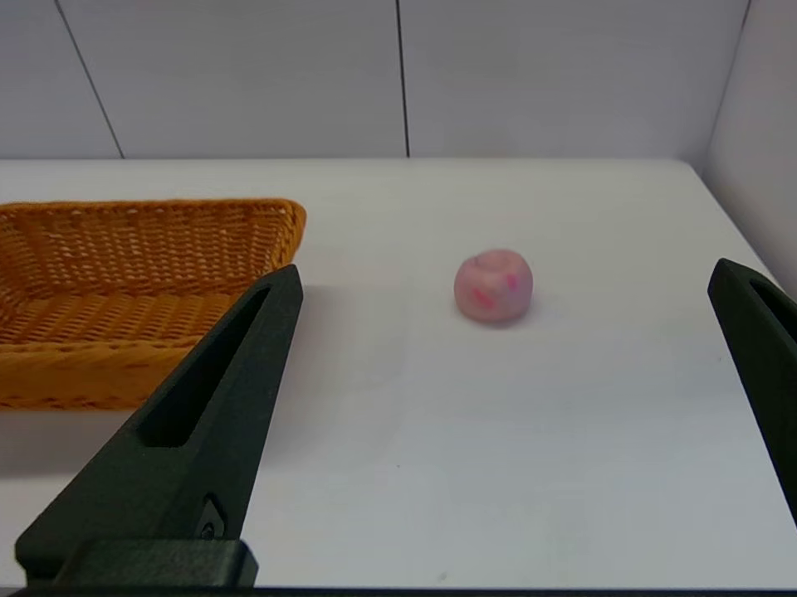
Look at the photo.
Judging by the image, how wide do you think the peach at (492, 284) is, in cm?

6.2 centimetres

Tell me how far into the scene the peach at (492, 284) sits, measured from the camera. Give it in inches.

16.0 inches

